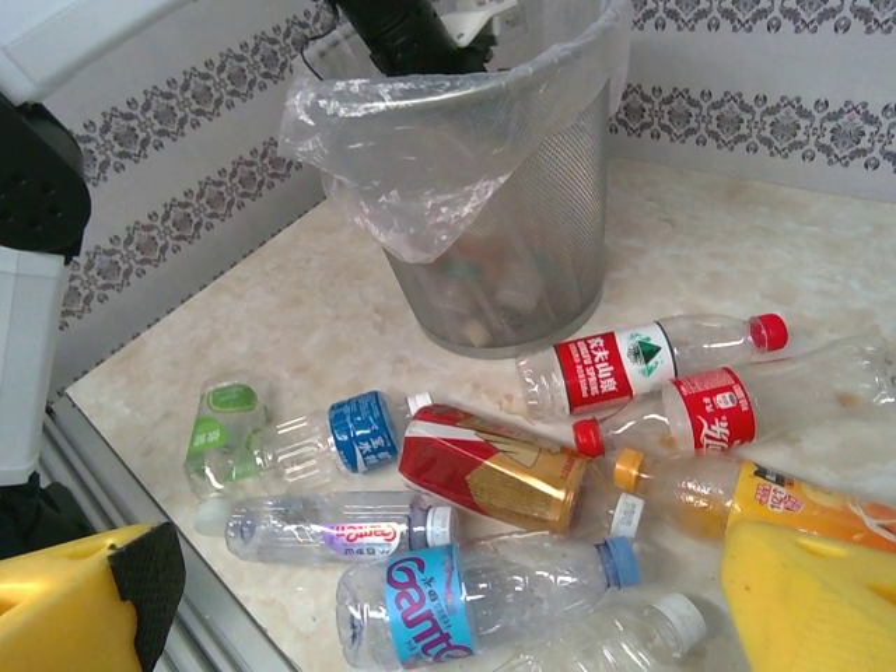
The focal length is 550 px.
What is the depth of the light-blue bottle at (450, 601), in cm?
35.5
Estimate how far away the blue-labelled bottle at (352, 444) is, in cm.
46.9
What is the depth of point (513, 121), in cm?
36.7
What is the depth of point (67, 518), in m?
0.506
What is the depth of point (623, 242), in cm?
64.1
